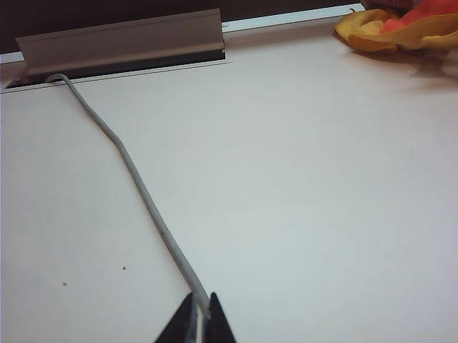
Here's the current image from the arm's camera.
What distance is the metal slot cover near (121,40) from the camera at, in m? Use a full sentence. The camera sees the metal slot cover near (121,40) at a depth of 0.600 m.
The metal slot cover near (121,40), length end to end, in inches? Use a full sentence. The longest measurement of the metal slot cover near (121,40) is around 14.6 in.
